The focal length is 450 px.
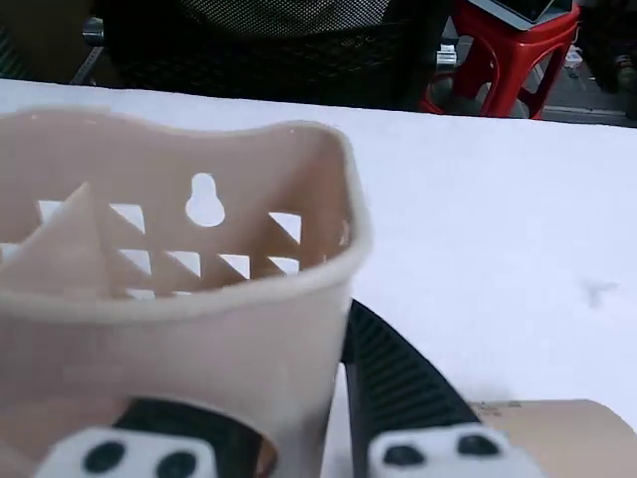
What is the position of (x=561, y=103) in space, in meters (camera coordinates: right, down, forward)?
(0.678, -0.396, 1.309)

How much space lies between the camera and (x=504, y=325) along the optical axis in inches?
10.22

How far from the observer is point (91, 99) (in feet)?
1.193

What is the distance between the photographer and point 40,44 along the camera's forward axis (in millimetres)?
964

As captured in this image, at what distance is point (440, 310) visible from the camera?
0.864 feet

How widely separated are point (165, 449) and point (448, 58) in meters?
0.615

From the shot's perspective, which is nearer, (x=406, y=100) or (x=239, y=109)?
(x=239, y=109)

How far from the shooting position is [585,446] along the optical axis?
16.1 cm

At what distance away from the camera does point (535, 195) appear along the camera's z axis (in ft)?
1.052

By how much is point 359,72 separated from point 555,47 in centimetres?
63.3

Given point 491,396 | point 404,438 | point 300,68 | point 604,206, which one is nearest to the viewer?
point 404,438

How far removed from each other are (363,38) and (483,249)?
0.364 metres

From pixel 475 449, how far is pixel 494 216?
0.829 feet

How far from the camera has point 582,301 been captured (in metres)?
0.271

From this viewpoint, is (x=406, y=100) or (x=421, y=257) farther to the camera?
(x=406, y=100)

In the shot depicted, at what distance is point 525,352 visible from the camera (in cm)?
25.0

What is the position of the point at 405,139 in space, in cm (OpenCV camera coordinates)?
(6.0, -7.7, 35.0)

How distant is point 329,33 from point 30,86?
32.1 centimetres

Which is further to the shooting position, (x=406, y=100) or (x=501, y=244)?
(x=406, y=100)

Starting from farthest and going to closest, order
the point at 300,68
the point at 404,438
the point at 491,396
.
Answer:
the point at 300,68 > the point at 491,396 > the point at 404,438

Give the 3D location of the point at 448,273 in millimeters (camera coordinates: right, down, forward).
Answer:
(75, 21, 279)

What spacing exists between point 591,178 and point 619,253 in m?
0.067

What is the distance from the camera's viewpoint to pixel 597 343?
10.05 inches
